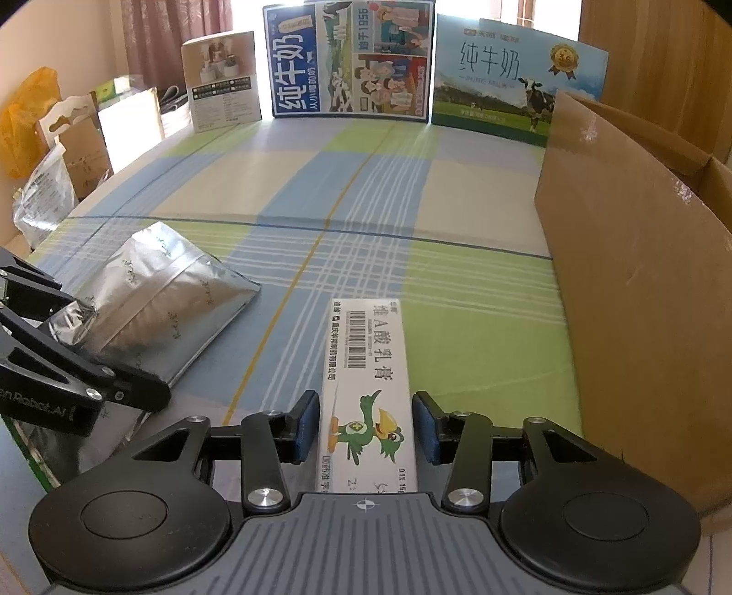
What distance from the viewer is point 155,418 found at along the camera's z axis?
156 mm

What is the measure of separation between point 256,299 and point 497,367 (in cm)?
15.5

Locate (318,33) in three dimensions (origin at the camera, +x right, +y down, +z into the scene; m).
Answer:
(-0.068, -0.437, 0.395)

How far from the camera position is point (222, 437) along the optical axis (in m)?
0.081

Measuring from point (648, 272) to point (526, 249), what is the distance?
0.156 meters

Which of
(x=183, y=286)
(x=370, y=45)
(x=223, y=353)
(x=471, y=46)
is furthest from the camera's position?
(x=370, y=45)

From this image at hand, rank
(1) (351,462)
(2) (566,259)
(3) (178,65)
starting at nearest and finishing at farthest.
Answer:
(1) (351,462) < (2) (566,259) < (3) (178,65)

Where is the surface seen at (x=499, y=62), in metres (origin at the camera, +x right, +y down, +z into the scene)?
(0.199, -0.369, 0.370)

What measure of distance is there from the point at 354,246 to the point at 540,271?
0.145 metres

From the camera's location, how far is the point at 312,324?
204 millimetres

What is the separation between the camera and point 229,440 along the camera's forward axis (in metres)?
0.082

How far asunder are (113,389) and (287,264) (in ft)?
0.503

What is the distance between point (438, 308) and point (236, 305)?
124 millimetres

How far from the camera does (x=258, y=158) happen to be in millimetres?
391

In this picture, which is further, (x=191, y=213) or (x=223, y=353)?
(x=191, y=213)

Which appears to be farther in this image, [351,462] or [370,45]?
[370,45]

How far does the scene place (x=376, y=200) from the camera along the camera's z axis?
306mm

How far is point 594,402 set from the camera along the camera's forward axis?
140 millimetres

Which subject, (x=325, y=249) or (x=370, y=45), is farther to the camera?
(x=370, y=45)

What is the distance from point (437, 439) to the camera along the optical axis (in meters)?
0.093

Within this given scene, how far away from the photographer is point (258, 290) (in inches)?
8.76

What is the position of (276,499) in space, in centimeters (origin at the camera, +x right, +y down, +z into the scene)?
(-1.6, 3.5, 5.7)

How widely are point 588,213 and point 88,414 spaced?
0.891 ft
